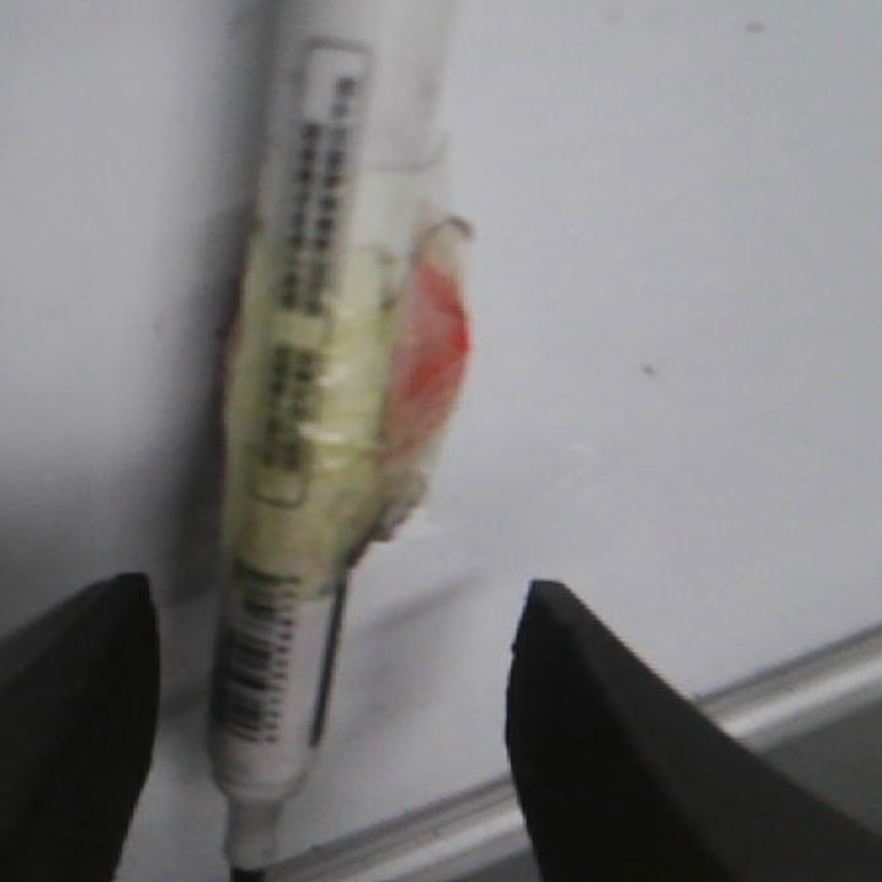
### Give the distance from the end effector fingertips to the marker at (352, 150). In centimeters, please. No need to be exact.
The marker at (352, 150) is 6 centimeters away.

